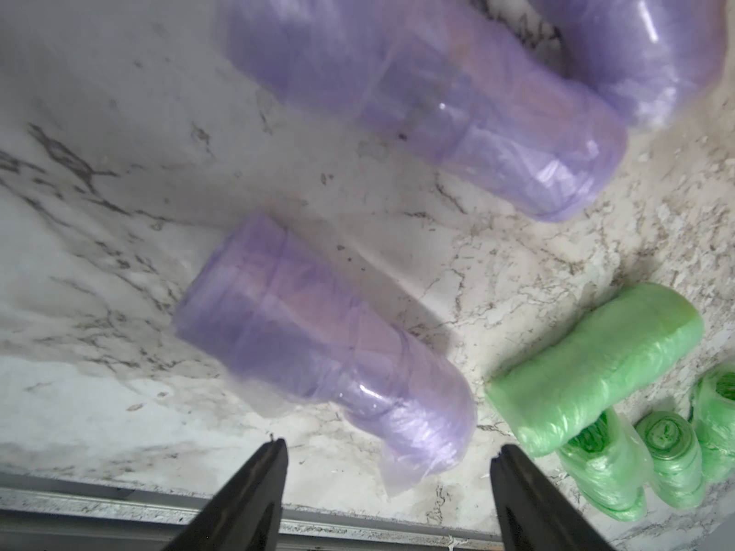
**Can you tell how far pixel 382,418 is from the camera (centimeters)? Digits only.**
9.5

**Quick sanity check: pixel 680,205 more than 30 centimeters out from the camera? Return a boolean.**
false

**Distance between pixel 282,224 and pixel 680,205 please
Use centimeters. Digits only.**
18.8

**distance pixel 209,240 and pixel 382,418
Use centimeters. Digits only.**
7.3

